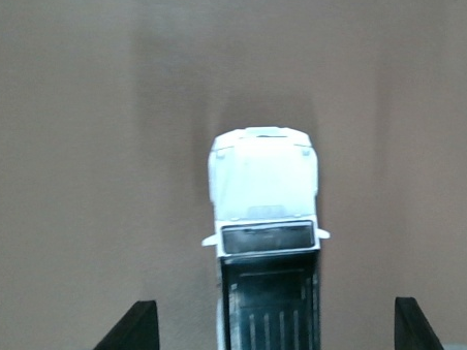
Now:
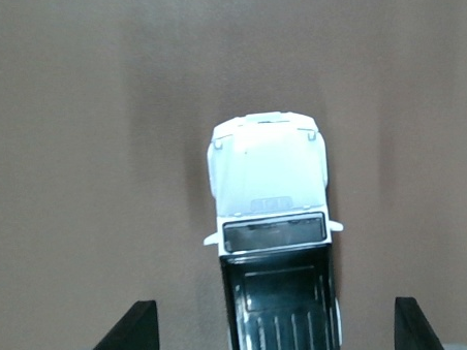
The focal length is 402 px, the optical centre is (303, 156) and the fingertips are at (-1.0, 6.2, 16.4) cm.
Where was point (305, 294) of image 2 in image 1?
[292, 294]
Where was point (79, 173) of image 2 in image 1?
[82, 171]
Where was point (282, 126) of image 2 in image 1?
[279, 141]
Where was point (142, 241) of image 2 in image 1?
[139, 236]
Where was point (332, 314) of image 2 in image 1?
[315, 311]
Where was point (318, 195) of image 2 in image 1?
[309, 205]
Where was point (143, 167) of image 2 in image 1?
[144, 167]
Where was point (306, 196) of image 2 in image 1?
[297, 206]
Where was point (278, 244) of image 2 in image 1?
[271, 248]
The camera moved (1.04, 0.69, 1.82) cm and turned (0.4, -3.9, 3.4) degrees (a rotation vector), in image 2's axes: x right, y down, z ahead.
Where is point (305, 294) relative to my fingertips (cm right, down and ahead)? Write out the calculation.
Same point in image 1: (292, 294)
Lens distortion: small
Without the rotation = (292, 294) rotated by (-0.4, 3.9, -3.4) degrees = (328, 297)
Parallax in x = 328 - 305 = 23 px
Pixels from centre = 328 - 303 = 25 px
Depth = (focal length * move right - pixels from centre * move ahead) / parallax = (402 * 1.04 - 25 * 1.82) / 23 = (418.08 - 45.5) / 23 = 372.58 / 23 = 16.2 cm
Right of the camera = (x - centre x) * depth / focal length = (305 - 303) * 16.2 / 402 = 0.1 cm
Down from the camera = (y - centre y) * depth / focal length = (294 - 156) * 16.2 / 402 = 5.6 cm
From the fingertips = (right, down, depth) - fingertips = (0.1, 5.6, 16.2) - (-1.0, 6.2, 16.4) = (1.1, -0.6, -0.2) cm
Between the fingers? yes
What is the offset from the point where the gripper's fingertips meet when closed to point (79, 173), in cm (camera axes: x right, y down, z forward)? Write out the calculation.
Same point in image 1: (82, 171)
Lens distortion: small
Without the rotation = (82, 171) rotated by (-0.4, 3.9, -3.4) degrees = (118, 185)
Parallax in x = 118 - 79 = 39 px
Pixels from centre = 118 - 303 = -185 px
Depth = (focal length * move right - pixels from centre * move ahead) / parallax = (402 * 1.04 - (-185) * 1.82) / 39 = (418.08 - (-336.7)) / 39 = 754.78 / 39 = 19.4 cm
Right of the camera ≈ -11.0 cm
Down from the camera ≈ 0.9 cm
From the fingertips = (right, down, depth) - fingertips = (-11.0, 0.9, 19.4) - (-1.0, 6.2, 16.4) = (-10.0, -5.3, 3.0) cm
Between the fingers? no
